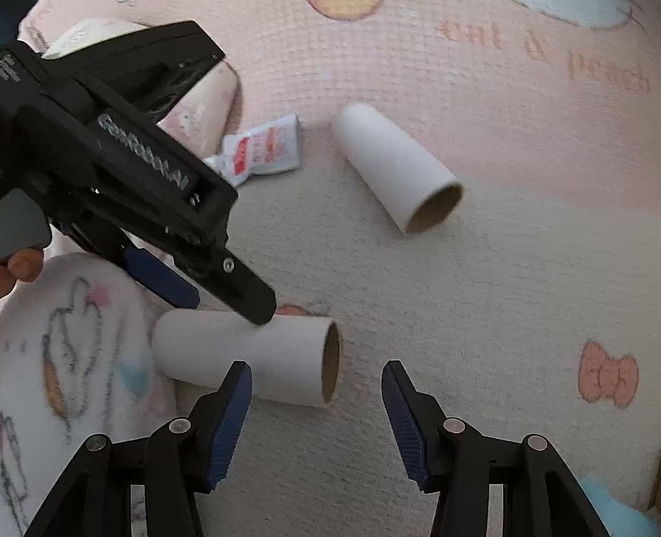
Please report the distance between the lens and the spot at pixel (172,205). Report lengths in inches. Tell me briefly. Around 2.8 inches.
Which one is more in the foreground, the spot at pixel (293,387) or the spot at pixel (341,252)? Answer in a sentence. The spot at pixel (293,387) is closer to the camera.
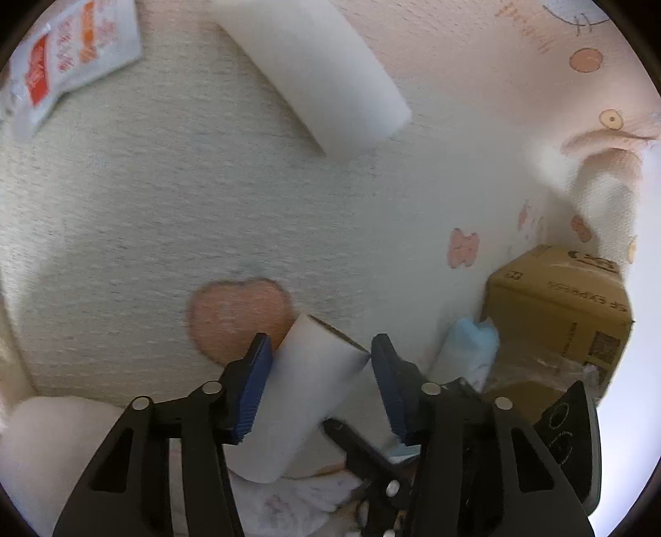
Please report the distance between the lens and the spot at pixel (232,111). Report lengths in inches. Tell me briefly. Around 3.9 inches.
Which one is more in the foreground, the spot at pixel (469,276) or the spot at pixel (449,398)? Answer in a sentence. The spot at pixel (449,398) is closer to the camera.
